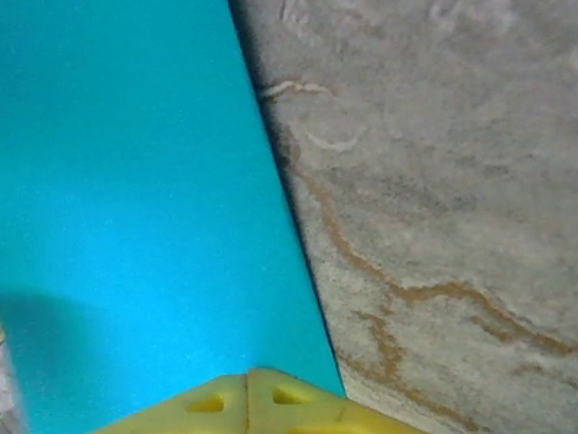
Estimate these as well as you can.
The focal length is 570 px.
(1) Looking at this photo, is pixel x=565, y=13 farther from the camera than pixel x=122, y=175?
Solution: Nope
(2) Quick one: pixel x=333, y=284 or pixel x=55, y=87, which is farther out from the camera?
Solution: Pixel x=55, y=87.
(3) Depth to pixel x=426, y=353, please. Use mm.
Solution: Close to 66 millimeters.
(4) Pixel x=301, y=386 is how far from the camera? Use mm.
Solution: The depth is 85 millimeters.
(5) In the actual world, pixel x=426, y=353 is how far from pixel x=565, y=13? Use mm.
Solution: They're about 39 millimeters apart.
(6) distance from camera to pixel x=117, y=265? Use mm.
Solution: 100 millimeters.
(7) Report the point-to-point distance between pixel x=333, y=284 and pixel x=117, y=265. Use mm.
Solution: My estimate is 45 millimeters.
